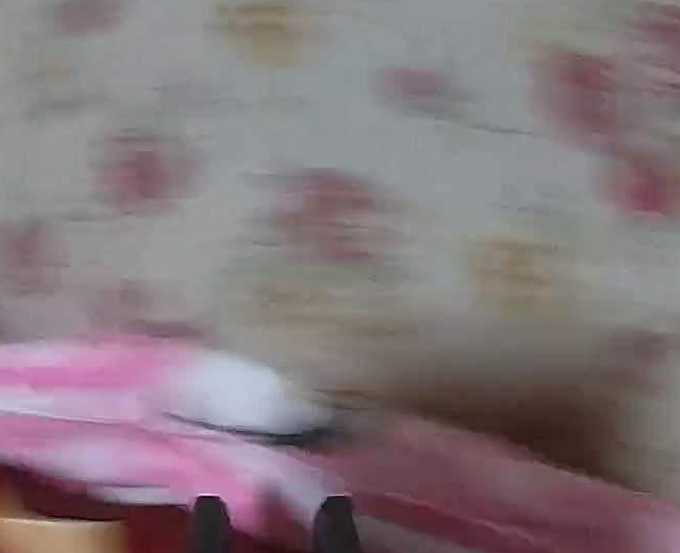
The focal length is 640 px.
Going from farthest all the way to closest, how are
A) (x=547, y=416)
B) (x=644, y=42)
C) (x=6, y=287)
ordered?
(x=6, y=287)
(x=547, y=416)
(x=644, y=42)

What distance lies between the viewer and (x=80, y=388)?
170mm

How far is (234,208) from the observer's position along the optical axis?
19.2 cm

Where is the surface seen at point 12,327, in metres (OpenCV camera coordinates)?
(-0.121, 0.017, 0.215)

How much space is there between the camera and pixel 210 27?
0.18 metres

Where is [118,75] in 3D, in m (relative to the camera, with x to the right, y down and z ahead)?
(-0.069, -0.066, 0.190)

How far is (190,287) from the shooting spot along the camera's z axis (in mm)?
198

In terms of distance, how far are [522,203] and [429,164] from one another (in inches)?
1.13

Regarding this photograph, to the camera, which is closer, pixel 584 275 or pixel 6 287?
pixel 584 275

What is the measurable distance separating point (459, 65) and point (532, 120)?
0.084 ft

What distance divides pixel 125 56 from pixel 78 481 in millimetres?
134

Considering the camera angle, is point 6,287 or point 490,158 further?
point 6,287

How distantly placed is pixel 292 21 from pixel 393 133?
45 millimetres

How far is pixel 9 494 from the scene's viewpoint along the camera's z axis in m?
0.17

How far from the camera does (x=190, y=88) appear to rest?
187 millimetres

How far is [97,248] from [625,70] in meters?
0.17

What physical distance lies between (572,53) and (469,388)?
4.07 inches

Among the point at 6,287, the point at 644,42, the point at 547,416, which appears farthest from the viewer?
the point at 6,287

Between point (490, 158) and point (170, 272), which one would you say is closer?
point (490, 158)

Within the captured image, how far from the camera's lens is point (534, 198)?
0.579 ft

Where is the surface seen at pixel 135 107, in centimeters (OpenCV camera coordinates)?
(-6.3, -5.5, 19.1)

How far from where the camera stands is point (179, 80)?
0.19 m

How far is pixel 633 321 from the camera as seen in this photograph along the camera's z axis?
0.577 ft
